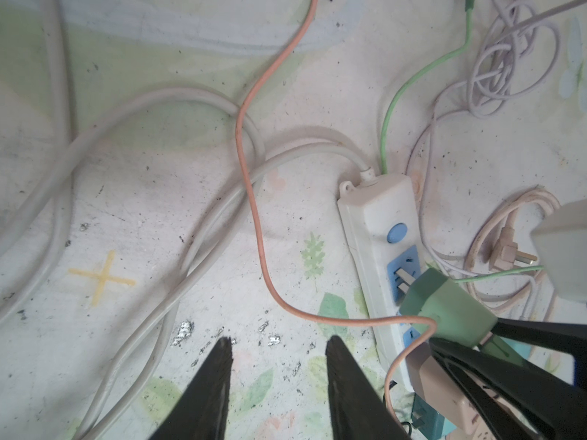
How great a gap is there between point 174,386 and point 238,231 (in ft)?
0.359

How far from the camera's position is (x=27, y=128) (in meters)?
0.113

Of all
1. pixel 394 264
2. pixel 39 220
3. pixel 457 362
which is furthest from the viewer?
pixel 394 264

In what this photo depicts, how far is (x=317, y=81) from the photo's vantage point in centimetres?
17.5

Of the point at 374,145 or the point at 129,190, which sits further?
the point at 374,145

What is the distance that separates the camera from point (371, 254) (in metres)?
0.189

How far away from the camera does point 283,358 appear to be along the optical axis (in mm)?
205

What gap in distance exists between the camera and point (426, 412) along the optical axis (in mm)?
280

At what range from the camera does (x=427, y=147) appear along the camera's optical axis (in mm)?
236

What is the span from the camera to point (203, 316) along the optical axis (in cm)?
16.9

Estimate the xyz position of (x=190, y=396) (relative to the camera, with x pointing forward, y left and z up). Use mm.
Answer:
(66, 28, -44)

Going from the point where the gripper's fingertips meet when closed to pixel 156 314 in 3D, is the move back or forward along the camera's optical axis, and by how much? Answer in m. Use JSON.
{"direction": "forward", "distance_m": 0.059}

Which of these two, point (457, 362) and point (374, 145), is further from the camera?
point (374, 145)

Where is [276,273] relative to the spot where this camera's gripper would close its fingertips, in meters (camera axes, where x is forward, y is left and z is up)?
(0.092, 0.008, 0.010)

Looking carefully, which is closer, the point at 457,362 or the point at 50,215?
the point at 50,215

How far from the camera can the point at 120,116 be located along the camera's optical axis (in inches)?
5.04

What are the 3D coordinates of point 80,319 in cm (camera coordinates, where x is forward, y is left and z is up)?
(13.8, 12.3, -5.4)

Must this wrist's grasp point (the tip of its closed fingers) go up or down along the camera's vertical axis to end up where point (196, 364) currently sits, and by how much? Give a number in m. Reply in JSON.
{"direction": "down", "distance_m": 0.047}

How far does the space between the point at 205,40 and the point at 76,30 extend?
0.206 feet

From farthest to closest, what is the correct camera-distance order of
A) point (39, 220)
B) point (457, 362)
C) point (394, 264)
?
point (394, 264) → point (457, 362) → point (39, 220)

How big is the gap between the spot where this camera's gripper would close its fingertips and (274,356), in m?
0.118

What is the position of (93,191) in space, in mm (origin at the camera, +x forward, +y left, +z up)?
(129, 109, 15)

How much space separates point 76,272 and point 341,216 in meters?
0.178

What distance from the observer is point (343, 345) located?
0.291 feet

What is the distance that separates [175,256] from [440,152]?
24.7cm

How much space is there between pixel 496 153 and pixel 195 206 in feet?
1.040

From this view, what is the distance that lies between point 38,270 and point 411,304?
0.224 m
